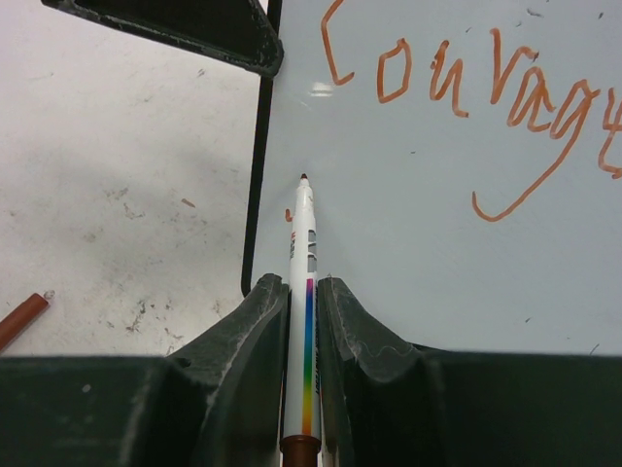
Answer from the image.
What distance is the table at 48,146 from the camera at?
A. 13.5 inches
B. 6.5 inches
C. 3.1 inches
A.
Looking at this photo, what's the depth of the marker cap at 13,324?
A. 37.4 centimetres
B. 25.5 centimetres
B.
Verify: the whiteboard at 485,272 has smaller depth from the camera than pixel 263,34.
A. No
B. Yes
A.
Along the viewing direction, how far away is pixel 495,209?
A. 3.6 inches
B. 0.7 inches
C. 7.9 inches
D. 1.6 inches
C.
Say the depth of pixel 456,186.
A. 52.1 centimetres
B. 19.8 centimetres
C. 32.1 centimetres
B.
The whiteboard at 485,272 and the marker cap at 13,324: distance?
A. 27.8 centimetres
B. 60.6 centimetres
A.
